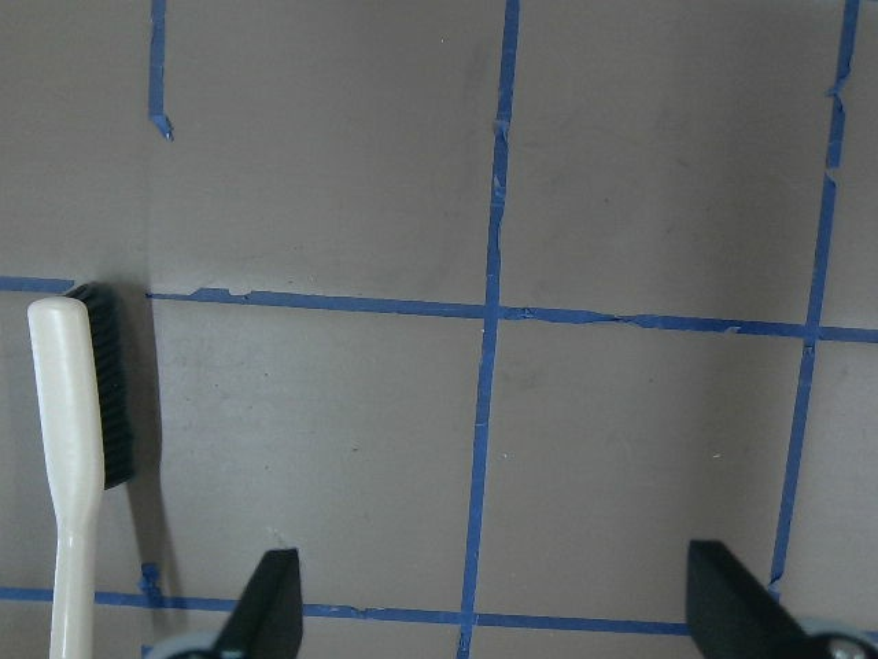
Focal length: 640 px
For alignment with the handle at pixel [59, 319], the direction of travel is left.
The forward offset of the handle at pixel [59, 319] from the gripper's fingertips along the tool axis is 25.0 cm.
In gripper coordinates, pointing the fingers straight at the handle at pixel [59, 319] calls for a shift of 25.6 cm left and 3.7 cm up.
